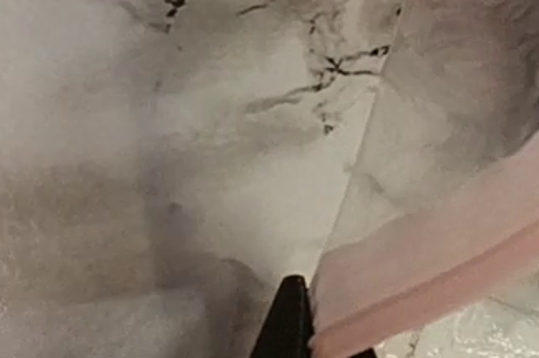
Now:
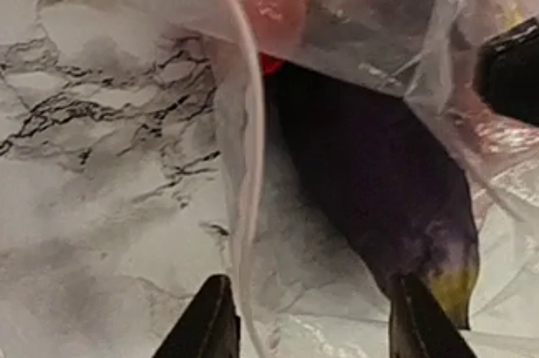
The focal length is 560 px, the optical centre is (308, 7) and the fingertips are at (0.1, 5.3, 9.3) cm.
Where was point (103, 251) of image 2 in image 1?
[174, 199]
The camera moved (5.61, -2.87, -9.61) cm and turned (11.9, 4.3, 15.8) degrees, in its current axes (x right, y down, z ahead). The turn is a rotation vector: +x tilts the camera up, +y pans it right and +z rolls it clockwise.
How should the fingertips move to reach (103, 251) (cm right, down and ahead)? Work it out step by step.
Match in image 1: (174, 199)
Lens distortion: too large to triangulate
Depth ≈ 18.0 cm
Right of the camera ≈ -7.4 cm
Down from the camera ≈ 8.8 cm
From the fingertips = (right, down, depth) − fingertips = (-7.4, 8.8, 18.0) − (0.1, 5.3, 9.3) = (-7.5, 3.5, 8.7) cm
Is that point where the fingertips would close? no
